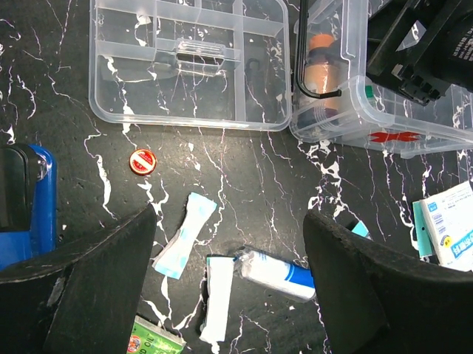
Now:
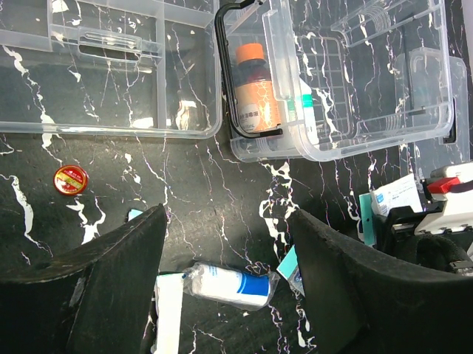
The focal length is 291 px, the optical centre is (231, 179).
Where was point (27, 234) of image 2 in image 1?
[105, 205]
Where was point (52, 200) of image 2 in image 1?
[126, 178]
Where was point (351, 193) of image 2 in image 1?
[403, 198]
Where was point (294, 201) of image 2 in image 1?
[343, 201]
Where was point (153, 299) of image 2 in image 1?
[204, 279]
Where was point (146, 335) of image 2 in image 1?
[197, 312]
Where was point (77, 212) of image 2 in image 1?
[146, 190]
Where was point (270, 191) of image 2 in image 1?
[319, 188]
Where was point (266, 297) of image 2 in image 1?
[313, 290]
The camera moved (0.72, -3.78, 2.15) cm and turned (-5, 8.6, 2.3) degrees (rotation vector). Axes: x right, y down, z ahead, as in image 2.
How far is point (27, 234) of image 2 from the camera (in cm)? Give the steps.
Match in image 1: (105, 205)
Lens distortion: small
Without the rotation = (105, 205) rotated by (5, -8.6, -2.3) degrees = (51, 187)
Shift in y = 187 - 234 = -47 px
Pixels from centre = 187 - 179 = 8 px
Depth = (focal length * move down - pixels from centre * move ahead) / shift = (291 * (-3.78) - 8 * 2.15) / (-47) = (-1099.98 - 17.2) / (-47) = -1117.18 / (-47) = 23.8 cm
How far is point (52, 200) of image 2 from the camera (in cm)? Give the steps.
Match in image 1: (126, 178)
Lens distortion: small
Without the rotation = (126, 178) rotated by (5, -8.6, -2.3) degrees = (72, 157)
Shift in y = 157 - 200 = -43 px
Pixels from centre = 157 - 179 = -22 px
Depth = (focal length * move down - pixels from centre * move ahead) / shift = (291 * (-3.78) - (-22) * 2.15) / (-43) = (-1099.98 - (-47.3)) / (-43) = -1052.68 / (-43) = 24.5 cm
